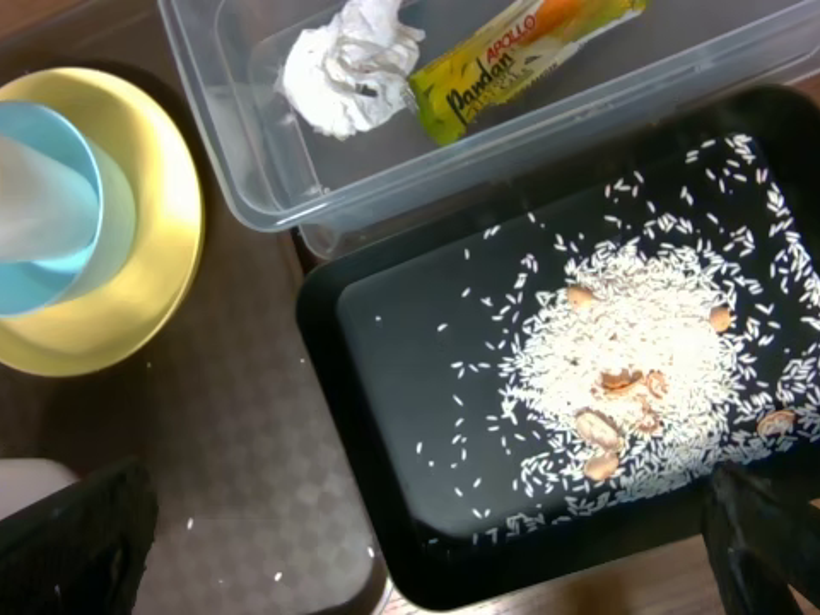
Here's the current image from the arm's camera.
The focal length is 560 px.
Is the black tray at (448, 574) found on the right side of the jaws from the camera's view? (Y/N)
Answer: Y
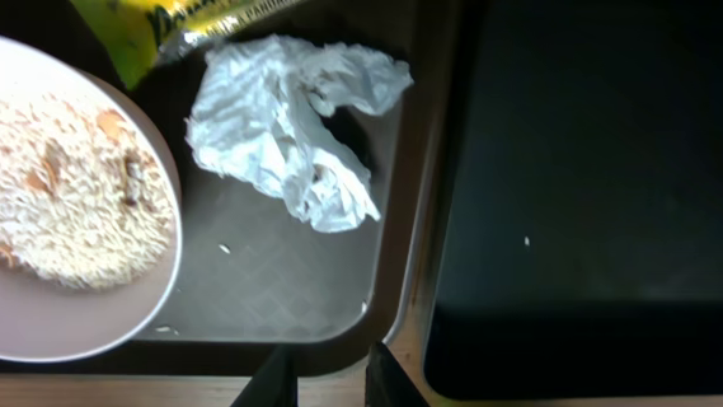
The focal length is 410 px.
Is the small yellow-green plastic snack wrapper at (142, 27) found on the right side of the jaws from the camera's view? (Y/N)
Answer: N
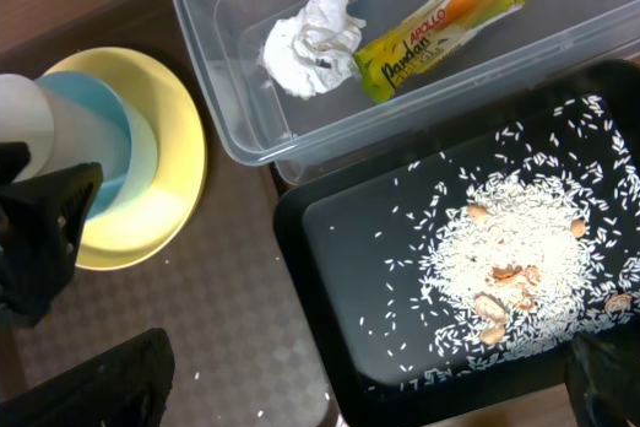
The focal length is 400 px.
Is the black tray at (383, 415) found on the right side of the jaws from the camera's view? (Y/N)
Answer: Y
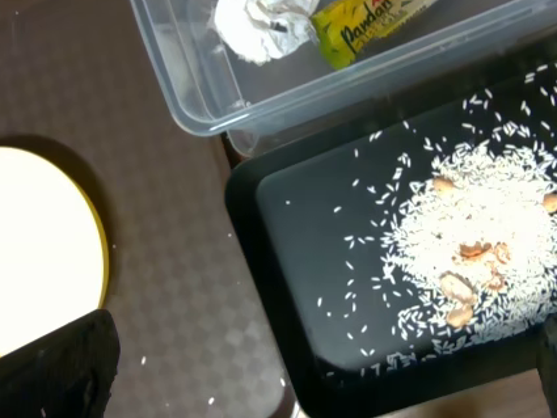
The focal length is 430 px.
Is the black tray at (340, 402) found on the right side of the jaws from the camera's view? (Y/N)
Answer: Y
